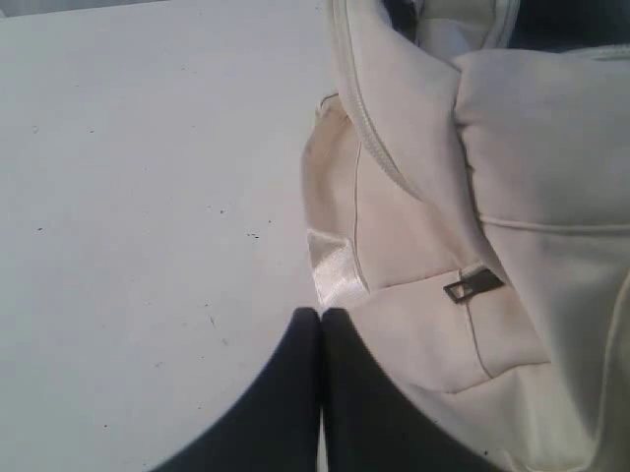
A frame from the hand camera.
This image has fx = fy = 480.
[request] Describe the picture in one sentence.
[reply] A crumpled pale pinkish-beige fabric item with stitched seams and a small dark metallic piece lies on a light, speckled surface, with a dark pointed gripper shape at the bottom edge.
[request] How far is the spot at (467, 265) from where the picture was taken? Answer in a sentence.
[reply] It's about 211 mm away.
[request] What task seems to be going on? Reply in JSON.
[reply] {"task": "possibly handling or folding a pale fabric item"}
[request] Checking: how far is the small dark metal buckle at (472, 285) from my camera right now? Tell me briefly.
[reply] 200 mm or so.
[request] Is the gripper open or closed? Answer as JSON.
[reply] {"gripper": "closed"}
